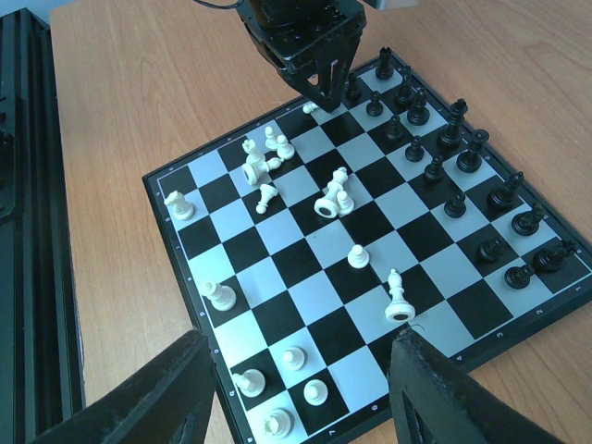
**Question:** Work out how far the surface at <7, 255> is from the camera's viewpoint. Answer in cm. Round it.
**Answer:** 36cm

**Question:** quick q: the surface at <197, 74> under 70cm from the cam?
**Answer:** yep

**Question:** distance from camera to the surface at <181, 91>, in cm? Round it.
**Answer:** 42cm

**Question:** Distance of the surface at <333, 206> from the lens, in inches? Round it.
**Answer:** 11in

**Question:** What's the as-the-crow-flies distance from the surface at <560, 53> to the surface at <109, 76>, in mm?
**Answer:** 504mm

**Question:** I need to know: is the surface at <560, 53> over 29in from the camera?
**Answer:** nope

